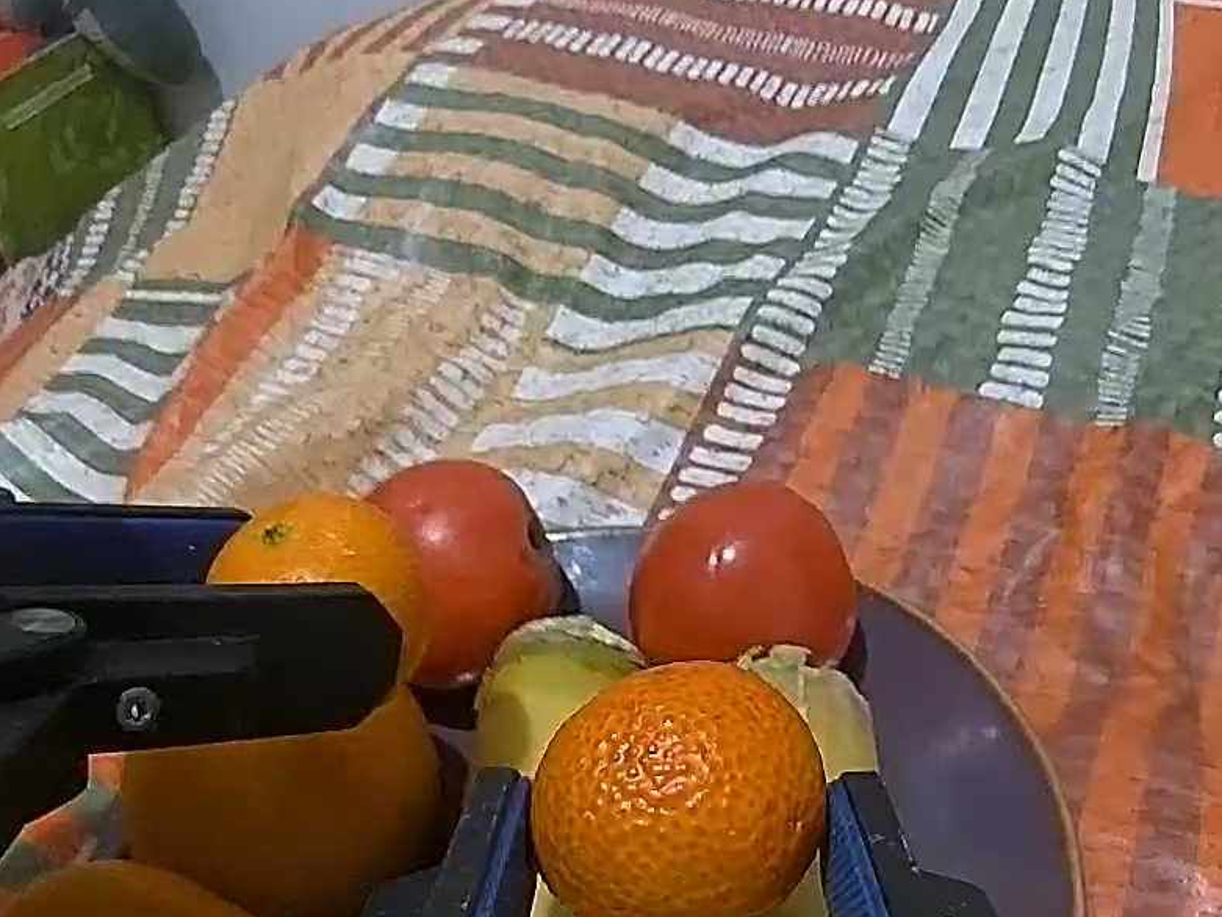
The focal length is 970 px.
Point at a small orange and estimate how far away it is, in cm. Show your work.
Pixel: (684, 791)
Endpoints: (548, 881), (808, 728)
Span in pixels = √((808 - 548)² + (881 - 728)²) = 302 px
Physical span ≈ 3.5 cm
Distance = focal length · physical span / span in pixels = 970 · 3.5 / 302 = 11.2 cm
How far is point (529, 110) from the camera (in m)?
0.343
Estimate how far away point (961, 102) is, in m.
0.328
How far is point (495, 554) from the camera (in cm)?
19.6
